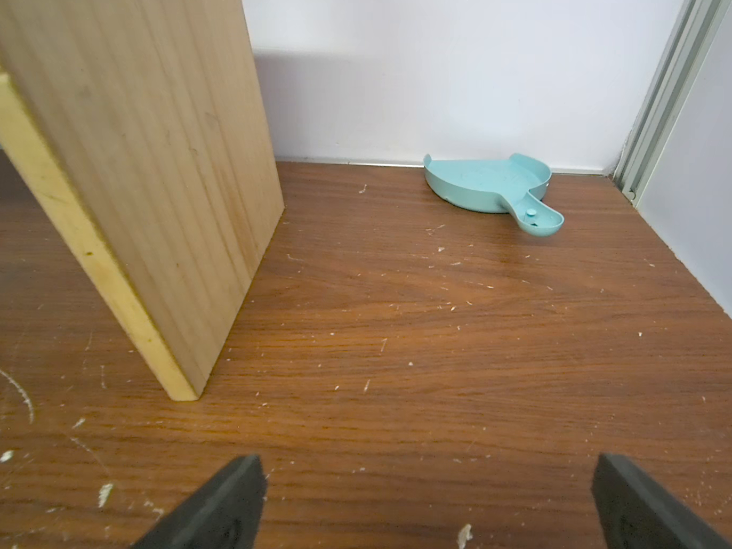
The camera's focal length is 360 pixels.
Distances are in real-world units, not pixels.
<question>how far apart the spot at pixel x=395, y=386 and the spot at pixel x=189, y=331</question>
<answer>around 11.8 centimetres</answer>
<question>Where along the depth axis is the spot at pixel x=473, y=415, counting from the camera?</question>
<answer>around 20.1 centimetres</answer>
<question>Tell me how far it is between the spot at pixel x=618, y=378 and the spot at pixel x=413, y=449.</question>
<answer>around 14.1 centimetres</answer>
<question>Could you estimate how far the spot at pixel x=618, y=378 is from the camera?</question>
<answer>around 21.1 centimetres</answer>
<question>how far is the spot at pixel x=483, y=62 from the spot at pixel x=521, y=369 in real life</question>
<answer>around 33.4 centimetres</answer>
